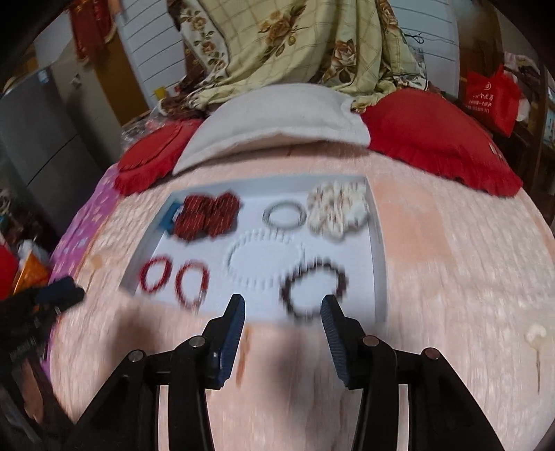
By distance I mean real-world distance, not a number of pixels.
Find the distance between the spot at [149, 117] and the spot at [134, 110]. ~415 mm
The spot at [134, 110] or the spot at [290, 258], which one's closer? the spot at [290, 258]
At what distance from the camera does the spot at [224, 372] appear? ~69 mm
